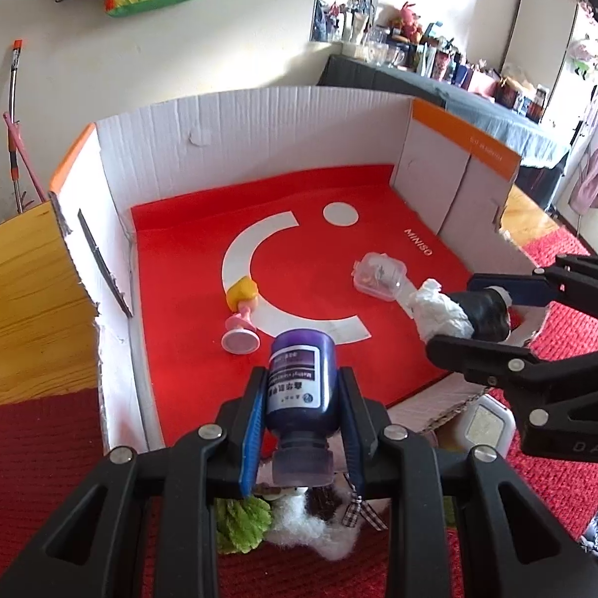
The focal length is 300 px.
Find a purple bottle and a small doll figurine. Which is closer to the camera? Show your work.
Purple bottle: at (302, 401), depth ≈ 9.8 cm
Small doll figurine: at (240, 339), depth ≈ 16.4 cm
Compare the depths: 9.8 < 16.4
Closer to the camera: purple bottle
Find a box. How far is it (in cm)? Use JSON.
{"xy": [453, 174], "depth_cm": 22.5}
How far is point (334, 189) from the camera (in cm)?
28.2
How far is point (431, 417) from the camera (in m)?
0.12
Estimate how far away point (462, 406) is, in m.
0.12
